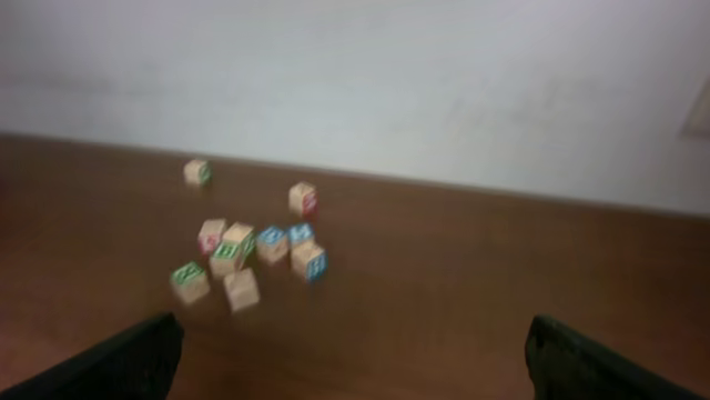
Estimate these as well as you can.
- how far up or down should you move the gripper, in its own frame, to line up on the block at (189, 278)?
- Down: 18.2cm.
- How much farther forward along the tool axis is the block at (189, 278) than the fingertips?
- Approximately 26.2cm.
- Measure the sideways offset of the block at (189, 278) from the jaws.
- Left: 18.8cm.
